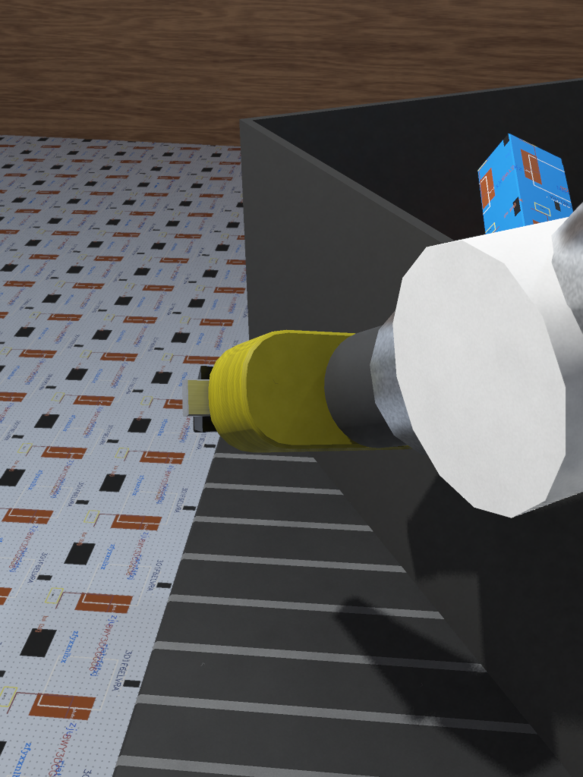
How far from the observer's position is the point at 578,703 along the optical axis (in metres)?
0.402

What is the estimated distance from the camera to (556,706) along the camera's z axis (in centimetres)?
42.0

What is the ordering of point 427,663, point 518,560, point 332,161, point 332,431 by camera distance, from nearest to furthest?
point 332,431, point 518,560, point 427,663, point 332,161

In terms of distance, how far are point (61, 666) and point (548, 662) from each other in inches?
40.48

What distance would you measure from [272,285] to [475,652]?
0.987ft

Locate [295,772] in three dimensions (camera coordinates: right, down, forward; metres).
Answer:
(0.002, 0.186, 0.425)

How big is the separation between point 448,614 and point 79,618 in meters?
0.997

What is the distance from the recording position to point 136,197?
10.327ft

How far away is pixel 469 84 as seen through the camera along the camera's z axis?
337.9 cm

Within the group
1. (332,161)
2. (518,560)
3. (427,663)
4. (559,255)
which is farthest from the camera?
(332,161)

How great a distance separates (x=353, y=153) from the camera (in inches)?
26.85

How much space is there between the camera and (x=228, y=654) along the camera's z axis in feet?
1.607

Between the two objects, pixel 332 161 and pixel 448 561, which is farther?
pixel 332 161

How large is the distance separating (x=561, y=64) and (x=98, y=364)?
7.249 feet

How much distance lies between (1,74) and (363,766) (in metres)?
3.914

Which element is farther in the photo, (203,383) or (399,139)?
(399,139)

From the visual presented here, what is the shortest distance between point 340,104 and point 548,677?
3.361m

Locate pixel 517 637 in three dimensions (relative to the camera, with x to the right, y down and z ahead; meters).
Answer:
(0.113, 0.125, 0.439)

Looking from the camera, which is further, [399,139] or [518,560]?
[399,139]

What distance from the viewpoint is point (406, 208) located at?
2.381ft

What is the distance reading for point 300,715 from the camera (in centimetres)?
45.4

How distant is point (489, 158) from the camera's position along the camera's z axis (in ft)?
1.985

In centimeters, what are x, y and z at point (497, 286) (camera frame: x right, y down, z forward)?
(5.1, -2.5, 21.7)
